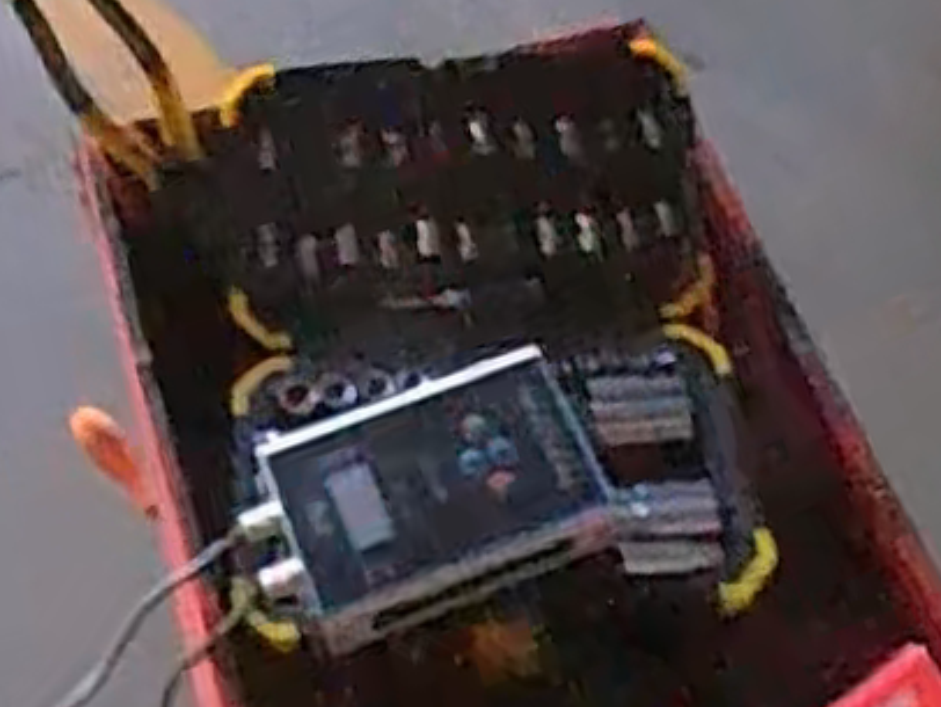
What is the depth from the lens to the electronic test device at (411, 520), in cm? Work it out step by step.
Edge pixels: (252, 577), (589, 442)
Real span parallel to the image plane ~ 16.9 cm
Span in the image = sqrt((589 - 252)**2 + (577 - 442)**2) = 363 px
Focal length ~ 1510 px
Distance = focal length * real span / span in the image = 1510 * 16.9 / 363 = 70.3 cm
